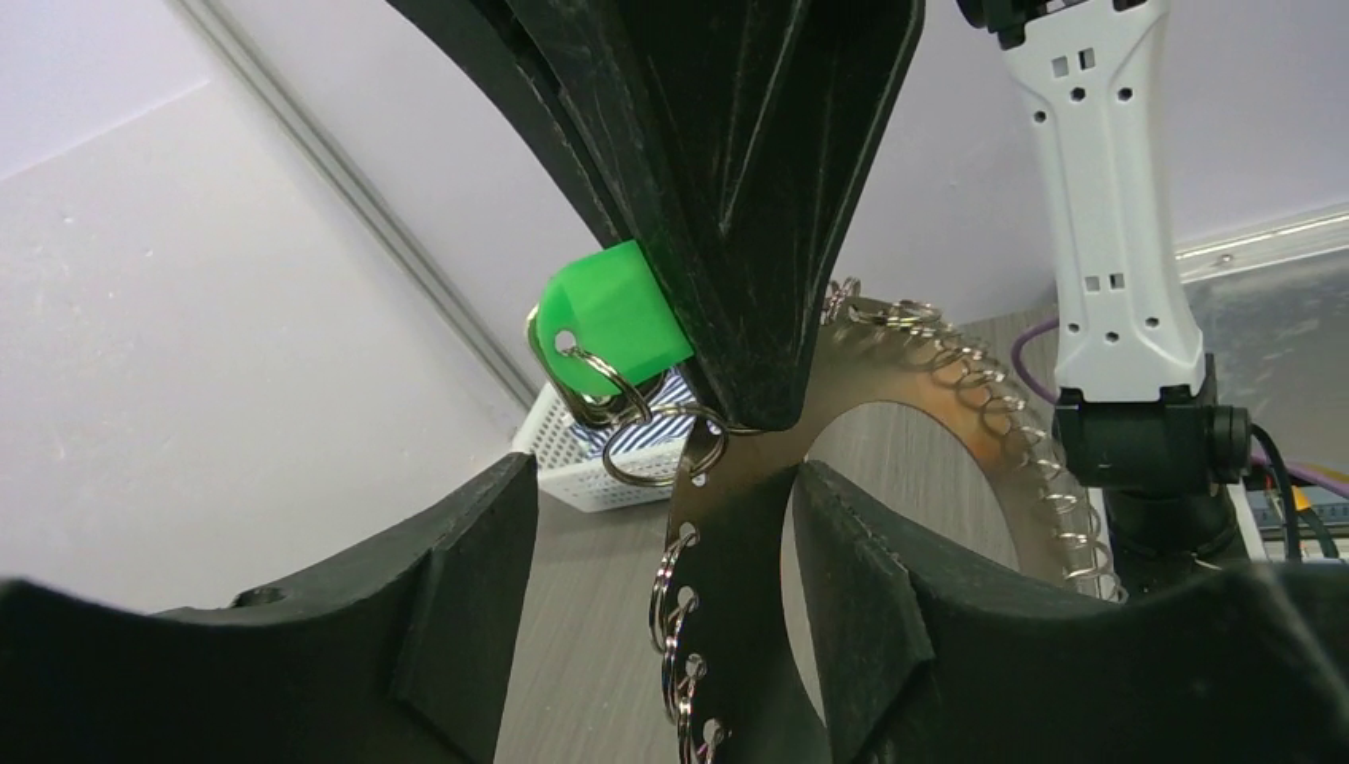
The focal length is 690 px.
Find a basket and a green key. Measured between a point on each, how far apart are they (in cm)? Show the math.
Basket: at (573, 478), depth ≈ 69.3 cm
Green key: at (602, 306), depth ≈ 10.9 cm
Gap across the image ≈ 13.8 cm
Depth gap = 69.3 - 10.9 = 58.4 cm
Distance = √(gap across the image² + depth gap²) = √(13.8² + 58.4²) = 60.0 cm
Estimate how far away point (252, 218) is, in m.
0.765
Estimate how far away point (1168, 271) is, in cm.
33.0
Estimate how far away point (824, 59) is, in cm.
11.6
